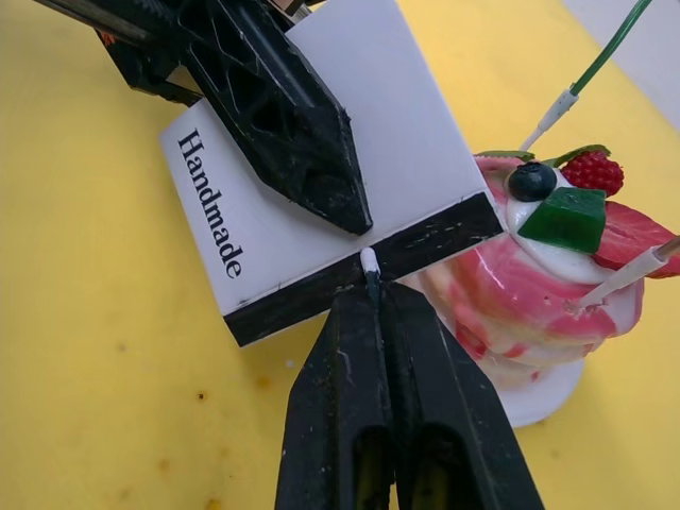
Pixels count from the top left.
point (427,390) depth estimate: 2.5 inches.
Euclidean point (116,293)–point (129,49): 3.6 inches.
point (116,293) depth (from camera): 6.5 inches.
point (407,259) to point (129,53) dist: 4.2 inches.
